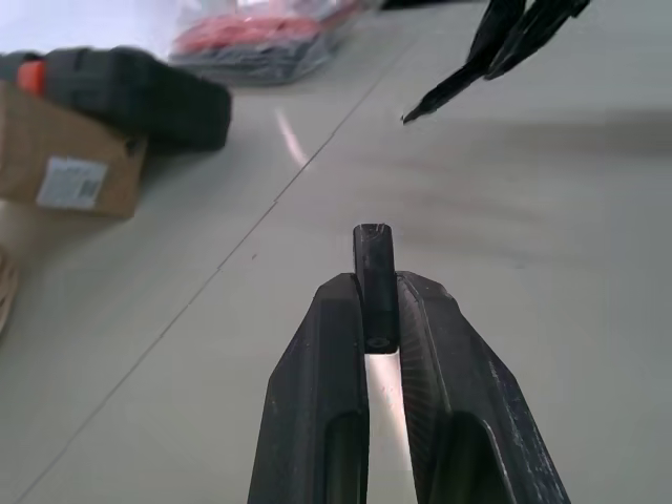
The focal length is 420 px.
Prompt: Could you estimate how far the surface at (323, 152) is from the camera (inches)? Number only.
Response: 15.7

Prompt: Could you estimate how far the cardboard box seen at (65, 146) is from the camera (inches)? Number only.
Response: 12.8

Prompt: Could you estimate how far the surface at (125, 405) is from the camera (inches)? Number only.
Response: 9.5

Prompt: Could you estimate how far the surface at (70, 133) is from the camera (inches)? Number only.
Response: 13.0

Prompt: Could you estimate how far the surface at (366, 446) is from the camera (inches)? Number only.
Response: 2.5

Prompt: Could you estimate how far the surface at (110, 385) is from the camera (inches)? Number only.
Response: 10.0

